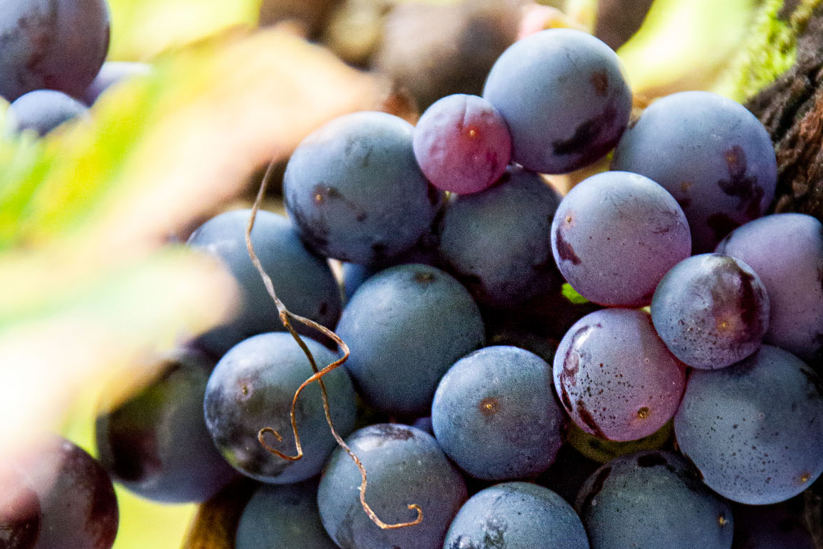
### How wide is the purple grape seen at (703,160) from the gripper's point of view?
roughly 0.017 meters

### Actual length of the curled tendril seen at (313,377), please.
I'd put the curled tendril seen at (313,377) at 0.040 meters.

### Straight-line distance, the grape cluster seen at (517,489) to the curled tendril seen at (313,377)?
It's about 0.024 meters.

